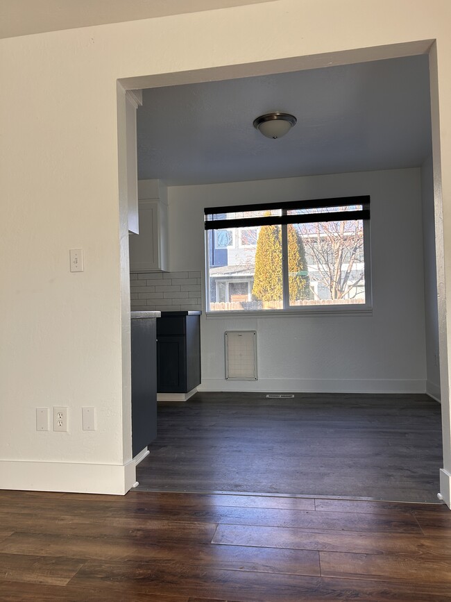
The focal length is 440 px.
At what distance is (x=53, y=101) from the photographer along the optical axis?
2266 millimetres

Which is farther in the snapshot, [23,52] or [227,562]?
[23,52]

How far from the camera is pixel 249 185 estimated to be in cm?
511

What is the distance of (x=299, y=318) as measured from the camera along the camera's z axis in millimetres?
4953

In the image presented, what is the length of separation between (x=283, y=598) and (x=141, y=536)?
637 mm

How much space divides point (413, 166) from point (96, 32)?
3.68 meters

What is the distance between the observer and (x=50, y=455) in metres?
2.24

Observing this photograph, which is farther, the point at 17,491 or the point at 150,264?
the point at 150,264

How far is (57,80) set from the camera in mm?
2264

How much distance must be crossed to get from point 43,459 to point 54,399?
0.31 meters

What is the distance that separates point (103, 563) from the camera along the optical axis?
1.52 meters

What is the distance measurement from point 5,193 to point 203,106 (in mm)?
1539

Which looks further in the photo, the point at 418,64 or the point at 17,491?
the point at 418,64

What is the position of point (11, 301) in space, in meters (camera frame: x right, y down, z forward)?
(-1.12, 0.00, 2.30)

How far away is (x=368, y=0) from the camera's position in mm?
1992

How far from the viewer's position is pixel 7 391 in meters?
2.29

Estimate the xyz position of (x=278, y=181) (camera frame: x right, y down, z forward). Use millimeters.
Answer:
(604, -1357, 5027)

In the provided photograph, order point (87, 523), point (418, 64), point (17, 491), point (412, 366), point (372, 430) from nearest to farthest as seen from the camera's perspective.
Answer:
1. point (87, 523)
2. point (17, 491)
3. point (418, 64)
4. point (372, 430)
5. point (412, 366)

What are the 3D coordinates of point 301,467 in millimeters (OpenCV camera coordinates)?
(424, 929, 2465)

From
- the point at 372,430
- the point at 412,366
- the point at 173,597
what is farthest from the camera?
the point at 412,366

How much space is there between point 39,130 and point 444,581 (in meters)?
2.57

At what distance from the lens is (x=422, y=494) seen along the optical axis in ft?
6.77

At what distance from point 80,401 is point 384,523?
1494 mm
